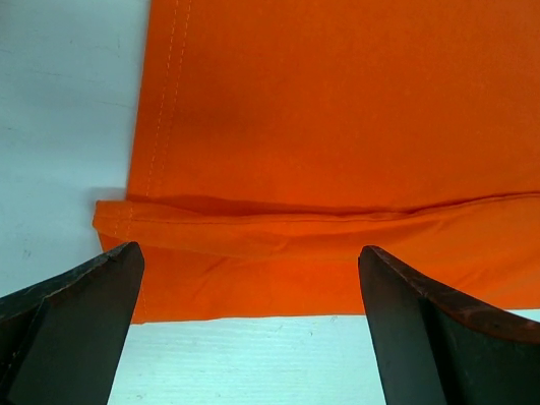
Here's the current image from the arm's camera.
The front-to-back separation from the point at column 51, row 298 back to the point at column 218, row 392 is 190mm.
The estimated distance from the point at column 48, row 123 to the point at column 177, row 235 is 83mm.
The point at column 48, row 123 appears at a camera distance of 189mm.
distance from the point at column 218, row 392 to the point at column 51, row 298 is roughly 221mm
The distance from the camera to the point at column 177, row 235 is 210mm.
